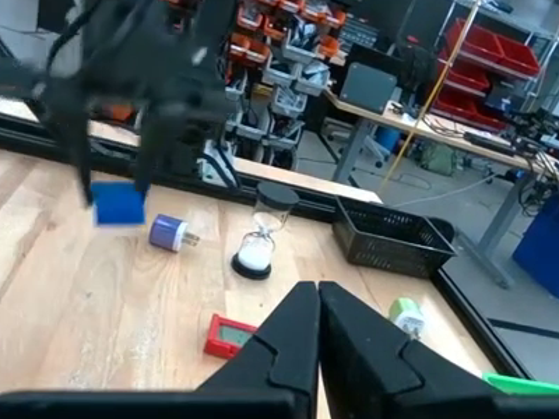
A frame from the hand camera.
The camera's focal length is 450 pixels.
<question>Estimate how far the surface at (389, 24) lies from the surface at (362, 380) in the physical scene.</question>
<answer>482.2 cm</answer>
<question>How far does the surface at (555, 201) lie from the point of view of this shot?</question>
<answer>300.5 cm</answer>
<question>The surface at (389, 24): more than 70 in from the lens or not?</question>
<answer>Yes</answer>
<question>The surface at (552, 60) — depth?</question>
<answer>492.5 cm</answer>
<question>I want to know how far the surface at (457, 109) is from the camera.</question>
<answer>461.3 cm</answer>
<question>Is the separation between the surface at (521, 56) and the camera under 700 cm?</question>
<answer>Yes</answer>
